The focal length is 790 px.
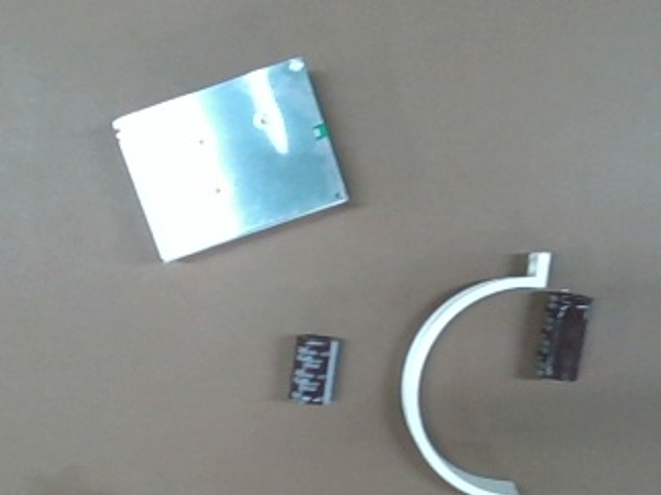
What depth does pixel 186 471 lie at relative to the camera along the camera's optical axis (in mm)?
571

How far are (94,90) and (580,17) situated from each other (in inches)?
13.48

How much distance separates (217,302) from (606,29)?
33.5 cm

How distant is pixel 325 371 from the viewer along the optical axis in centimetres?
54.8

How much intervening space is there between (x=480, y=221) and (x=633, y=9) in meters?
0.180

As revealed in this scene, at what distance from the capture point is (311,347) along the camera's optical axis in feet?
1.795

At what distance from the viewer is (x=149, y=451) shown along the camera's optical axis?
0.569m

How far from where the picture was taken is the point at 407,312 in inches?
22.71

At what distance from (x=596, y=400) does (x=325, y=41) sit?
0.327 metres

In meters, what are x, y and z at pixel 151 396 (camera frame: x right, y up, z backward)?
(-0.131, -0.109, -0.568)

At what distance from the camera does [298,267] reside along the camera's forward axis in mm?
571

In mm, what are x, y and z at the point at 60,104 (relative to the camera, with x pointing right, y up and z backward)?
(-188, 98, -558)

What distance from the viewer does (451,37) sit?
22.53 inches

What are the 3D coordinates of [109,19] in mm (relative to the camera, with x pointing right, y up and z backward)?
(-153, 156, -558)

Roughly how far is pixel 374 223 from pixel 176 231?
0.464 ft

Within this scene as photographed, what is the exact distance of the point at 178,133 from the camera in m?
0.526

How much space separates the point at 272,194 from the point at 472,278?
0.524ft

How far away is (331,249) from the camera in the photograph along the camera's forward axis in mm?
573
